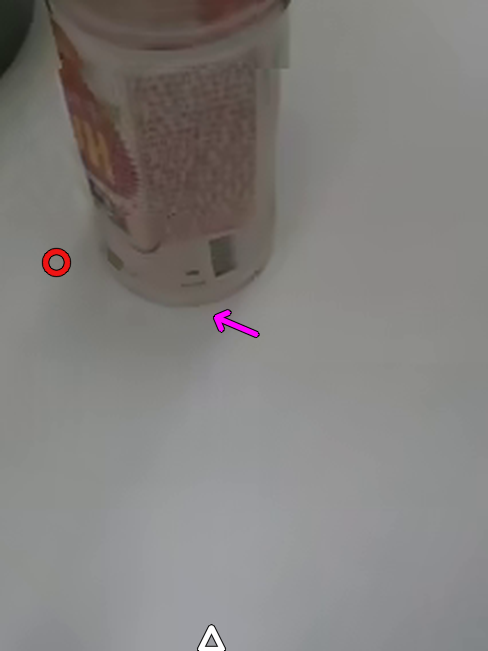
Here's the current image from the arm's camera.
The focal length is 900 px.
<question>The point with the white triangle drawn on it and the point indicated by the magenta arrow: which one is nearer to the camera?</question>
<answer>point with the white triangle drawn on it</answer>
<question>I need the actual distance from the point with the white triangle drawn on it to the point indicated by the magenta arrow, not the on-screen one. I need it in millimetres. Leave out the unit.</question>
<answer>110</answer>
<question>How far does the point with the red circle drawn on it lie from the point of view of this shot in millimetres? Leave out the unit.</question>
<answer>347</answer>
